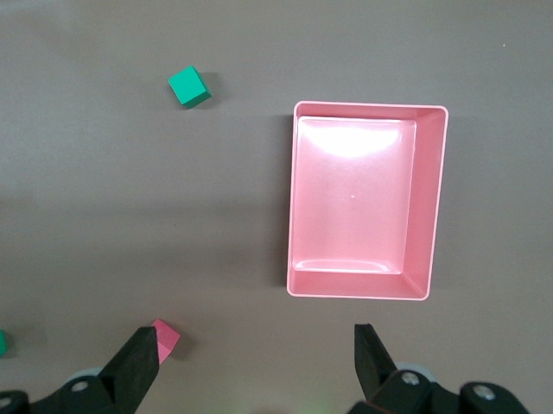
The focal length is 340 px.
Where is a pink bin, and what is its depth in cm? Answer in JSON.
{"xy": [367, 159], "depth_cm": 62.4}
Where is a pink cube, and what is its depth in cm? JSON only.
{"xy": [168, 338], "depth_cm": 66.1}
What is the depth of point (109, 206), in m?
0.652
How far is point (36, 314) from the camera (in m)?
0.693
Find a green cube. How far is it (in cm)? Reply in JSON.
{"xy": [187, 84], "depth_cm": 56.8}
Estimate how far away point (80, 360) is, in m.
0.708
